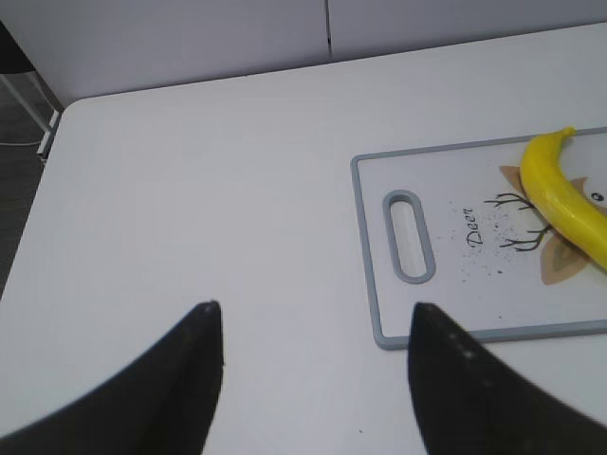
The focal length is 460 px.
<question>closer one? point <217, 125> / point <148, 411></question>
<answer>point <148, 411></answer>
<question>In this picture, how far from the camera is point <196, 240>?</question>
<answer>510 mm</answer>
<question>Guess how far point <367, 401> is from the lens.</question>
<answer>395 mm</answer>
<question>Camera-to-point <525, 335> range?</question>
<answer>406 mm</answer>
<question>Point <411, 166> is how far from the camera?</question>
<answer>525 mm</answer>
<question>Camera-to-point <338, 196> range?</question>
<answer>519 mm</answer>
